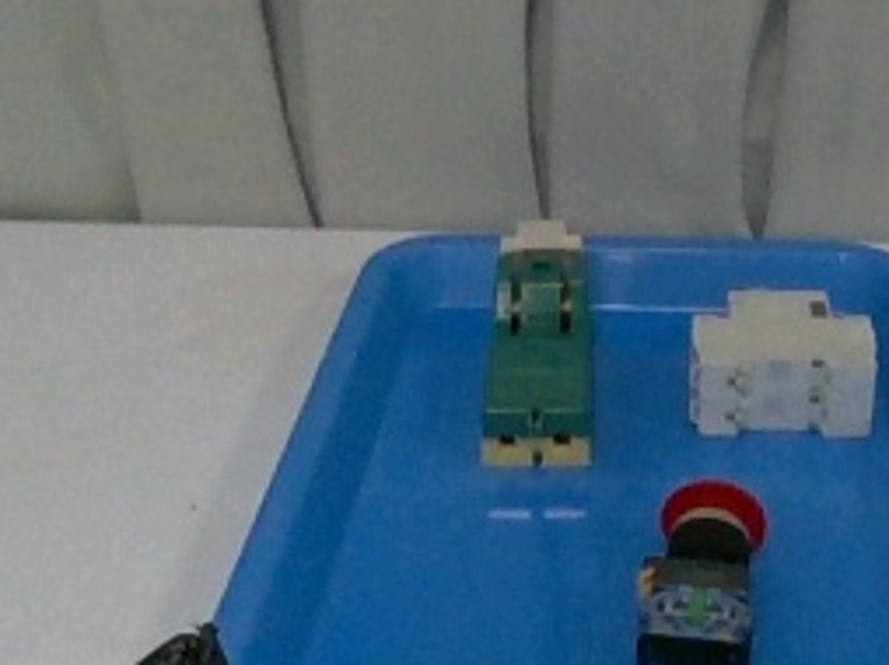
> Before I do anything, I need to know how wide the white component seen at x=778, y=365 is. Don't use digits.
eight centimetres
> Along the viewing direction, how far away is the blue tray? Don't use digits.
fifty centimetres
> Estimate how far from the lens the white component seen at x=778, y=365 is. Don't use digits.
fifty-eight centimetres
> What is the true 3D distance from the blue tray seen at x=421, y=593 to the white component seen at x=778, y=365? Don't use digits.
seventeen centimetres
